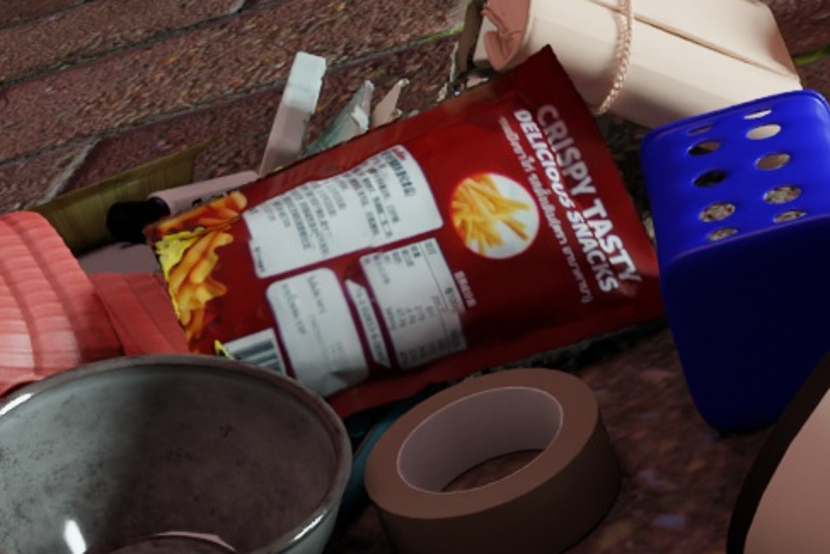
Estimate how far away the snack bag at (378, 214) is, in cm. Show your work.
Edges: (190, 349), (613, 161)
Physical size ≈ 20.1 cm
Apparent size = √((613 − 190)² + (349 − 161)²) = 463 px
Focal length ≈ 1560 px
Distance = focal length × physical size / apparent size = 1560 × 20.1 / 463 = 67.7 cm
